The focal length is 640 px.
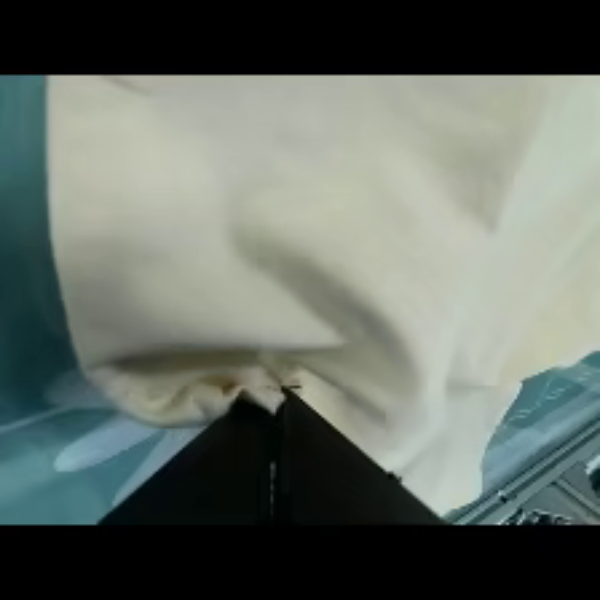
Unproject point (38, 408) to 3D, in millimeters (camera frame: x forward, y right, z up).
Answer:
(129, -48, -20)

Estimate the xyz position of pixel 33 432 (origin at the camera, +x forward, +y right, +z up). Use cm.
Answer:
(13.3, -5.1, -2.5)

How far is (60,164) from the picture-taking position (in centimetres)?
10.3

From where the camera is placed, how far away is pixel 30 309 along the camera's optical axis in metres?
0.115

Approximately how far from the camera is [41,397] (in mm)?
128

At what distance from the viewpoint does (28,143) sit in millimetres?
98

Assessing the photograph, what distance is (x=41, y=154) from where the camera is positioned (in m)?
0.100

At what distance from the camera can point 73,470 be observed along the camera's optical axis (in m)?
0.147

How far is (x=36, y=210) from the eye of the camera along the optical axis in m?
0.105

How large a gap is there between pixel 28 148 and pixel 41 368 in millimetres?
44

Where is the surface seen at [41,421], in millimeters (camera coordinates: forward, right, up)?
(132, -49, -23)

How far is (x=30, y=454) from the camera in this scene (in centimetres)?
13.6

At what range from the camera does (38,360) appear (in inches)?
4.80
